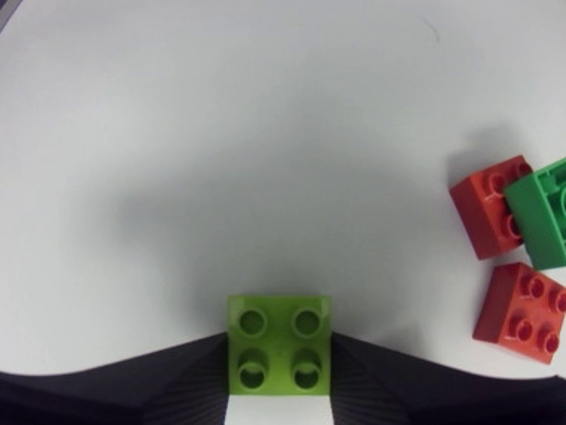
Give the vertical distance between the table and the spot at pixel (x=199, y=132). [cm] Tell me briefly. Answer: Measured up from the table, the spot at pixel (x=199, y=132) is at 0.0 centimetres.
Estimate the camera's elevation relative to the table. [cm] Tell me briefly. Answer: The camera is 12.3 centimetres above the table.
